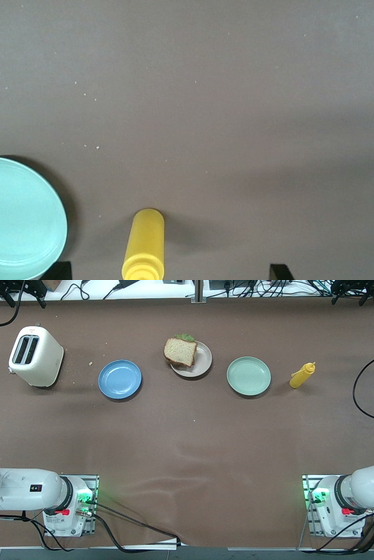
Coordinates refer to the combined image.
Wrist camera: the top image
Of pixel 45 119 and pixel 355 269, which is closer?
pixel 45 119

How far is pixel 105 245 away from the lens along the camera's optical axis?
1.705 ft

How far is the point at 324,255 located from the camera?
0.514 meters

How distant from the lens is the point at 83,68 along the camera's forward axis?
0.466m

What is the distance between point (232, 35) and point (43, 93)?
27.2cm

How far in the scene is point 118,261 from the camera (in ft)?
1.724

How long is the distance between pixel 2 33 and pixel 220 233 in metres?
0.419

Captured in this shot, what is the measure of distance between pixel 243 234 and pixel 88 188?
0.244m

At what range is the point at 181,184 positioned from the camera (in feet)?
1.621

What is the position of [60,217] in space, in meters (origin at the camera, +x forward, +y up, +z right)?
(0.497, -0.116, -0.187)

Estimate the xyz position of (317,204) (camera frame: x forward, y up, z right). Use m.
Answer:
(0.496, -0.098, 0.196)

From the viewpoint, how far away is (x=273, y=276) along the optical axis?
0.137 m

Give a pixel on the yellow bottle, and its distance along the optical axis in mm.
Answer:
(146,248), 382 mm

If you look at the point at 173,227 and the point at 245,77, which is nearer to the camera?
the point at 245,77

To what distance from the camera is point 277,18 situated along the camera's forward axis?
1.465 ft

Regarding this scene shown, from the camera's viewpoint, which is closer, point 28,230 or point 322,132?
point 322,132

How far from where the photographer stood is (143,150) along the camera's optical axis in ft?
1.595

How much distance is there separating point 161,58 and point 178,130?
0.101 m
